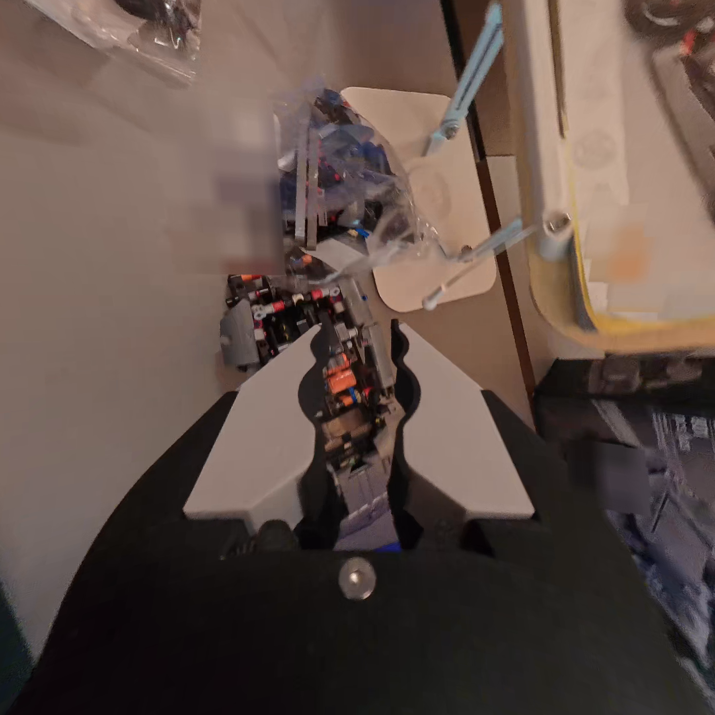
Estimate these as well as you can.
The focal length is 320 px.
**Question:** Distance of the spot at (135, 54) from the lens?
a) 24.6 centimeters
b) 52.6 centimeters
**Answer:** a) 24.6 centimeters

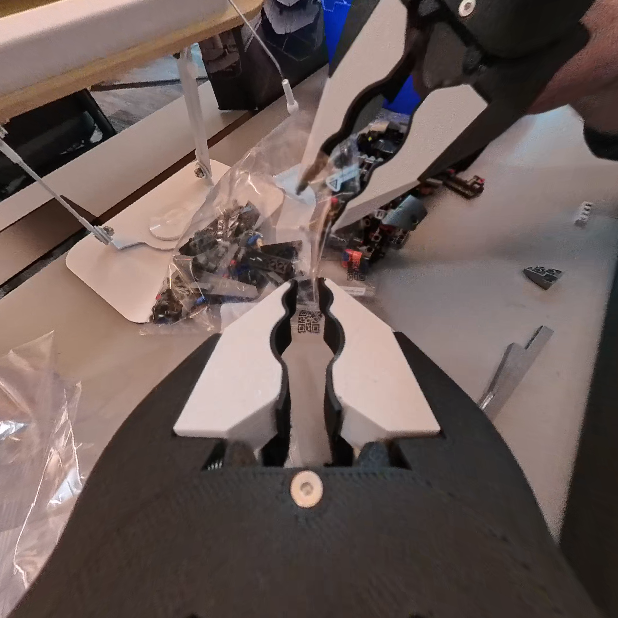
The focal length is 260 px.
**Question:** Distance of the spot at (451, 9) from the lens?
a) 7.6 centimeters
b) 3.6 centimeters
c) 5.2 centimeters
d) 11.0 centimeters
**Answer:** d) 11.0 centimeters

